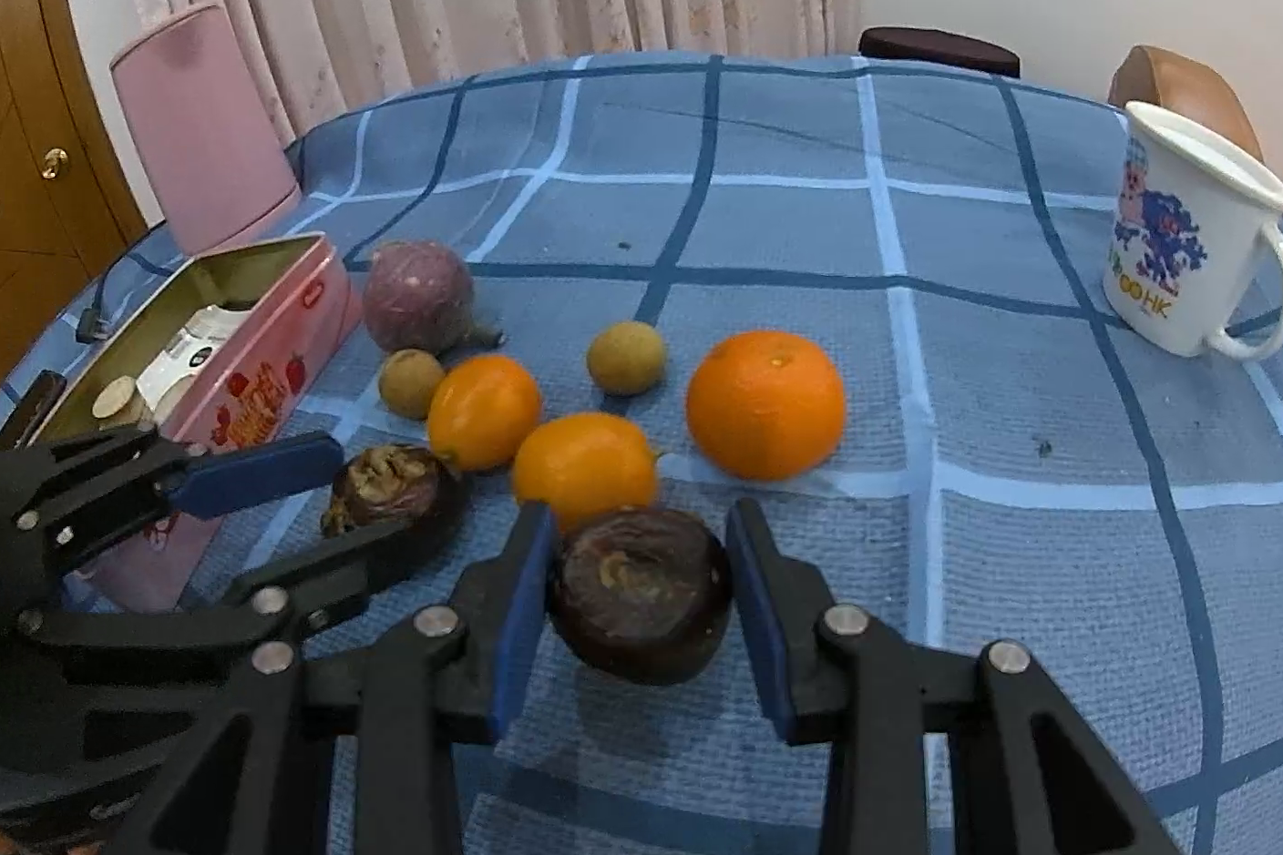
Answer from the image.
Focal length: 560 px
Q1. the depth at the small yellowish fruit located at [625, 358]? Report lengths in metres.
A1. I'd say 0.188 metres.

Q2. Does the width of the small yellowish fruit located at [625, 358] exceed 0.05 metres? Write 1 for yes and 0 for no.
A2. 0

